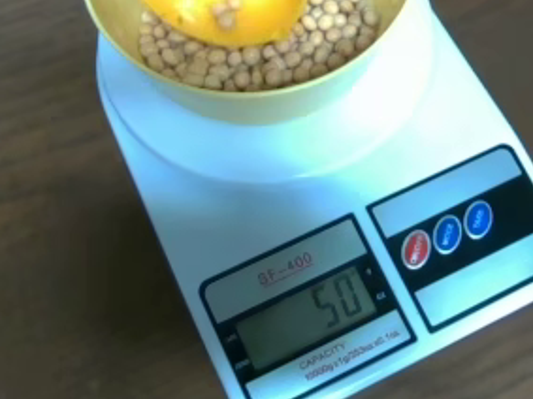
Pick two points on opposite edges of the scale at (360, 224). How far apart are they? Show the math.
Actual size ≈ 15.1 cm
Edges: (162, 247), (483, 87)
Size in pixels = √((483 - 162)² + (247 - 87)²) = 359 px
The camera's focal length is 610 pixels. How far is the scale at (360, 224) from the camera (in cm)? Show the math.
Depth = focal length · actual size / size in pixels = 610 · 15.1 / 359 = 25.7 cm
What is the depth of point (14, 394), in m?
0.240
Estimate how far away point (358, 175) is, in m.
0.248
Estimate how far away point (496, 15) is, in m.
0.304
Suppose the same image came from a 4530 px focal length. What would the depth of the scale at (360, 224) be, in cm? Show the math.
Depth = focal length · actual size / size in pixels = 4530 · 15.1 / 359 = 190.5 cm
